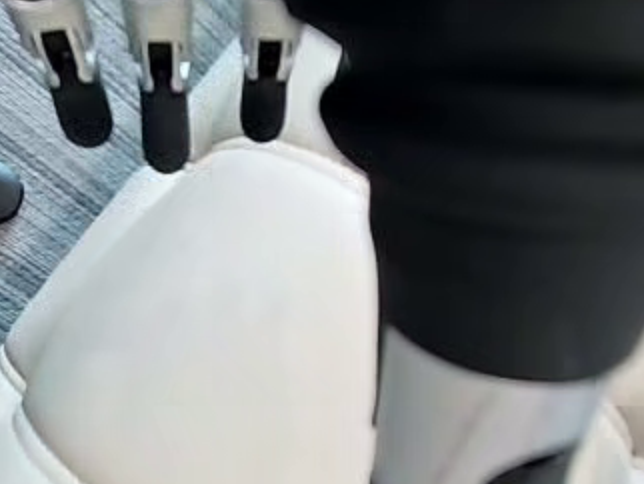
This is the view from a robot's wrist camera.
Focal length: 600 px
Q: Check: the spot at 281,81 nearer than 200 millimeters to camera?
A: Yes
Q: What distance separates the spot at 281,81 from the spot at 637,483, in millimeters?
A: 376 millimeters
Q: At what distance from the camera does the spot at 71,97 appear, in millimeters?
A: 161 millimeters
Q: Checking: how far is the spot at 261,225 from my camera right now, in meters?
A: 0.300 meters
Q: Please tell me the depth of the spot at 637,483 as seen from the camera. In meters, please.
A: 0.413 meters
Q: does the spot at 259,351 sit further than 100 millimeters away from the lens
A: Yes
